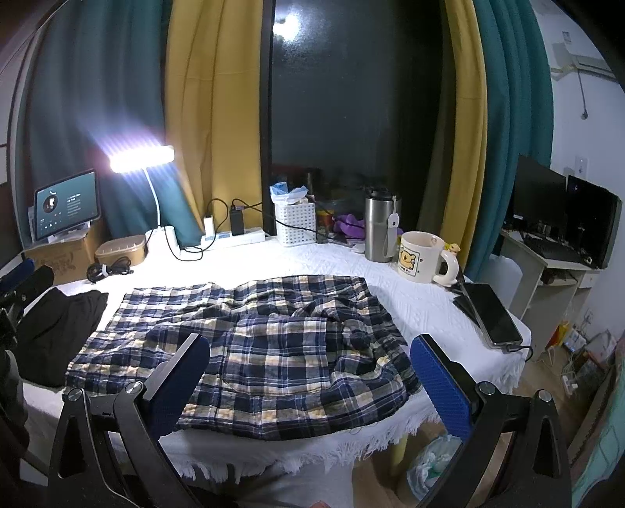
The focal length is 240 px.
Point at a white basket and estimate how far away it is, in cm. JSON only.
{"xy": [300, 215], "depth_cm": 61.4}
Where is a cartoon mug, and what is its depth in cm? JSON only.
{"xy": [422, 251], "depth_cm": 43.2}
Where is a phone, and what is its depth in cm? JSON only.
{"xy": [502, 330], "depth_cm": 28.9}
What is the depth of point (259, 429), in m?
0.192
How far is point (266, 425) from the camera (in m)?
0.194
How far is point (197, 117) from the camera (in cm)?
48.7
